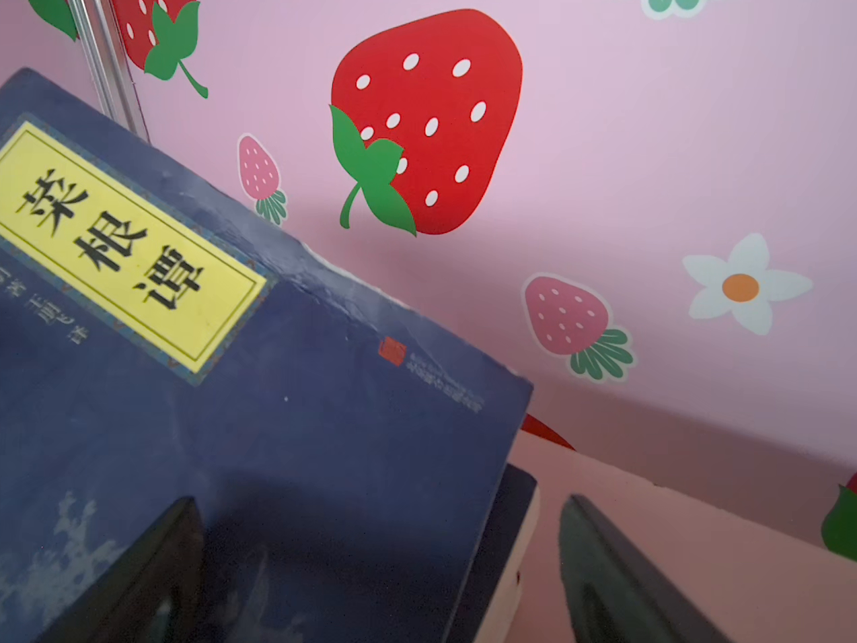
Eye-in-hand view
Which image direction, right or left, takes a centred tool toward the navy book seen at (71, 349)? -> Left
If a curtain were drawn across the photo starting from the left edge, would the navy book be hidden before the centre is? -> Yes
